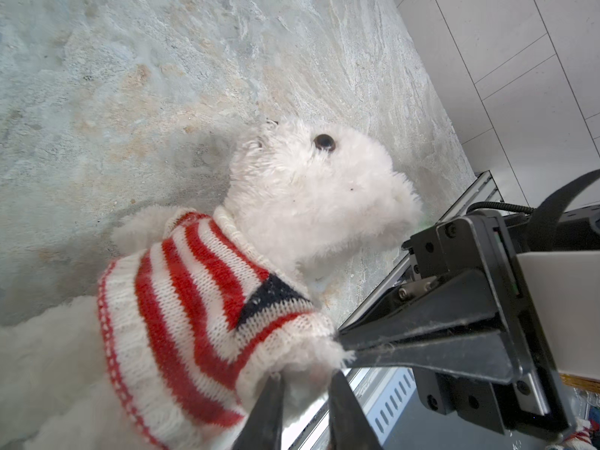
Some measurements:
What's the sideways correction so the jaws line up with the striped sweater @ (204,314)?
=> left by 43 millimetres
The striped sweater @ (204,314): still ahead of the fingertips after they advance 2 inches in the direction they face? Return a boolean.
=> false
